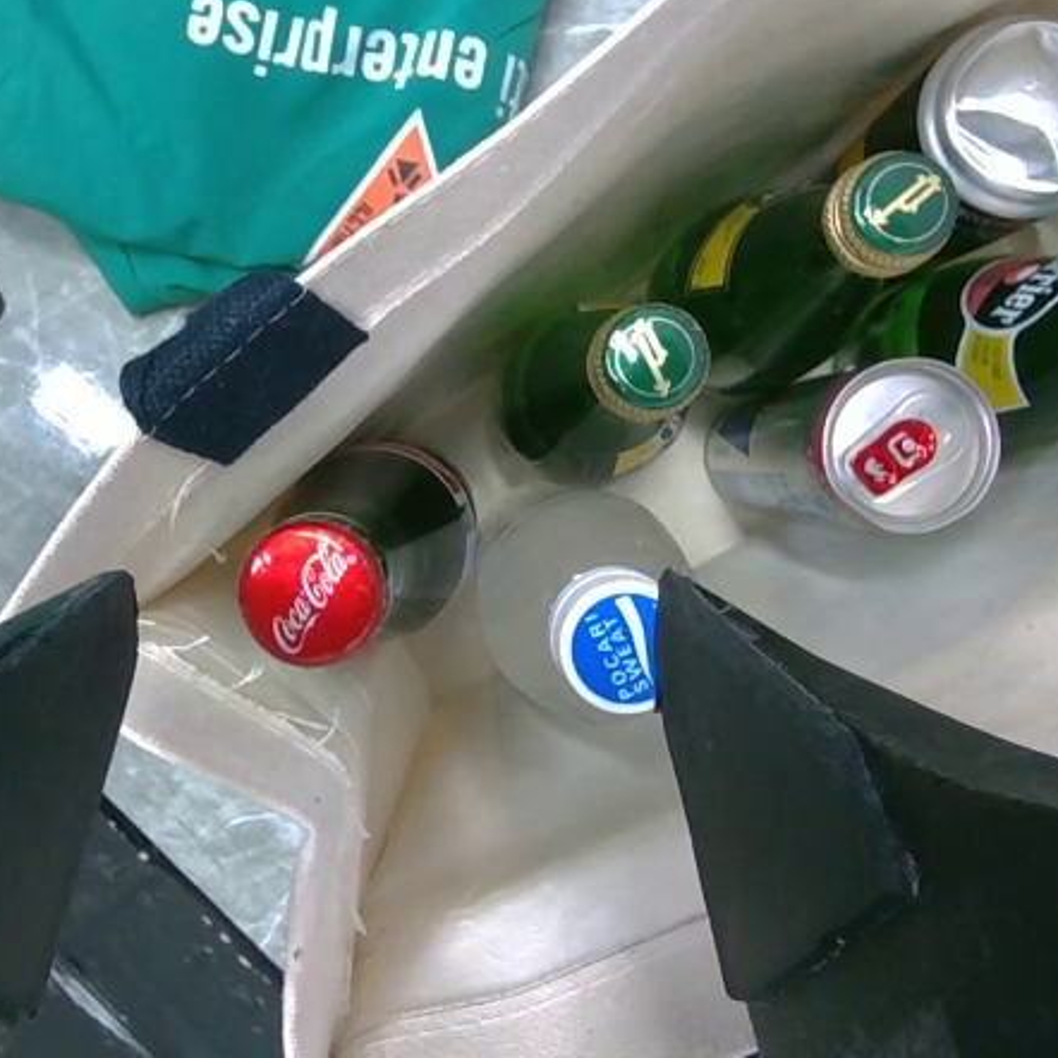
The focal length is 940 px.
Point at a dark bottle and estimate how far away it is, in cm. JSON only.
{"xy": [1056, 333], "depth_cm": 26.9}
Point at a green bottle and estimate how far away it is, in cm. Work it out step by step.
Position in the image: (779, 274)
Opposite edges: (771, 197), (856, 322)
Span in pixels = sqrt((856 - 771)^2 + (322 - 197)^2) = 151 px
Real span: about 4.6 cm
Depth = focal length * real span / span in pixels = 940 * 4.6 / 151 = 28.6 cm
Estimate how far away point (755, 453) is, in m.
0.340
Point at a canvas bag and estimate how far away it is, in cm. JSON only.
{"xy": [503, 848], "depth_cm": 24.8}
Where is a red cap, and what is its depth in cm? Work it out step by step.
Position in the image: (312, 585)
Opposite edges: (240, 592), (386, 592)
Span in pixels = 386 - 240 = 146 px
Real span: about 2.6 cm
Depth = focal length * real span / span in pixels = 940 * 2.6 / 146 = 16.7 cm
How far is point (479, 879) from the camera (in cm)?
23.2
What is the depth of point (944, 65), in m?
0.262
